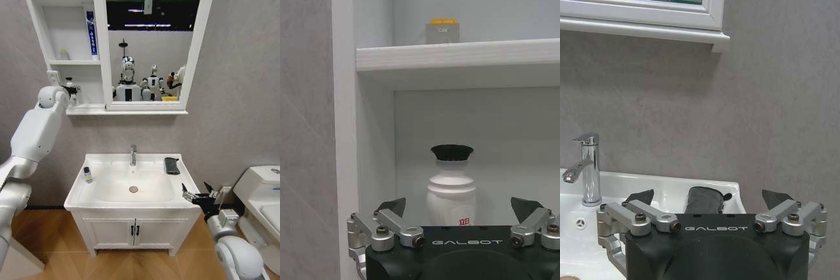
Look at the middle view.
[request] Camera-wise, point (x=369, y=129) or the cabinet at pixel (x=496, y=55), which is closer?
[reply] The cabinet at pixel (x=496, y=55).
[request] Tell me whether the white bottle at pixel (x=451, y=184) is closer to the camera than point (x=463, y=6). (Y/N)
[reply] Y.
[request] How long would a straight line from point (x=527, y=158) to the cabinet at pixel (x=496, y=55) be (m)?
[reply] Around 0.131 metres.
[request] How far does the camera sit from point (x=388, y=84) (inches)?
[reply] Around 10.0 inches.
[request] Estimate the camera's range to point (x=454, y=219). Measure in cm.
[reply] Around 19.8 centimetres.
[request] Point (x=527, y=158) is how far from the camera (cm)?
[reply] Around 26.1 centimetres.
